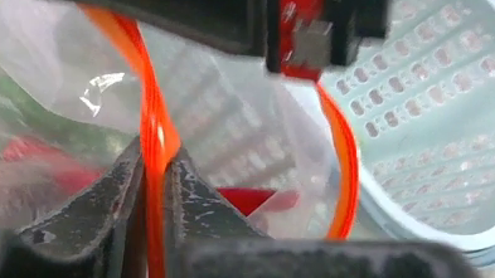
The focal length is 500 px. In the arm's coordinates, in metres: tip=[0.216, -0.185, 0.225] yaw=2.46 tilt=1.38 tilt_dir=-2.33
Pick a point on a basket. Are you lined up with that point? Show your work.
Basket: at (459, 108)
Spot straight below the gripper: (183, 152)
Error right in the image ≈ 0.254 m
Error up in the image ≈ 0.104 m
Image right, in the arm's axes = (cos(yaw), sin(yaw)) = (cos(2.46), sin(2.46)) = (-0.777, 0.630)
Image up, in the arm's axes = (-sin(yaw), cos(yaw)) = (-0.630, -0.777)
Move = error right × image right + error up × image up = 0.254 × (-0.777, 0.630) + 0.104 × (-0.630, -0.777) = (-0.263, 0.079) m
Goal = tip + move = (0.216, -0.185) + (-0.263, 0.079) = (-0.047, -0.106) m
Length of the move = √((-0.263)² + 0.079²) = 0.275 m
Lined up (within 0.02 m)? 0.275 ≥ 0.02, so no
